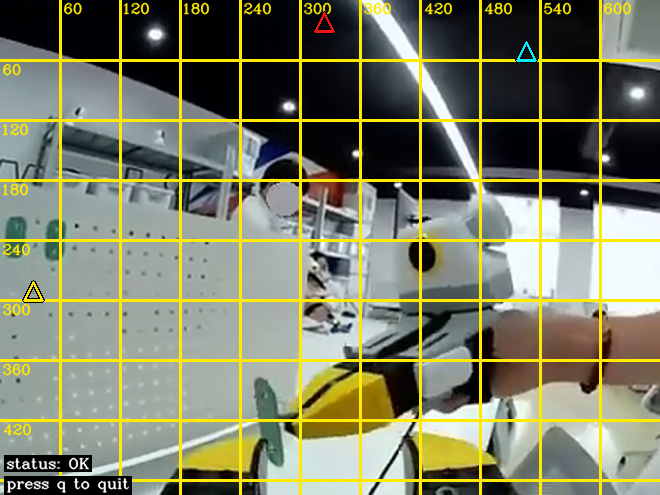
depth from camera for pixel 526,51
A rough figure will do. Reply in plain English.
The range from the camera to pixel 526,51 is 2.2 meters.
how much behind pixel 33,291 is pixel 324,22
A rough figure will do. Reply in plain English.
The depth offset of pixel 324,22 relative to pixel 33,291 is 2.1 meters.
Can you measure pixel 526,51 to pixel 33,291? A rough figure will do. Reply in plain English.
A straight line from pixel 526,51 to pixel 33,291 would be 3.3 meters long.
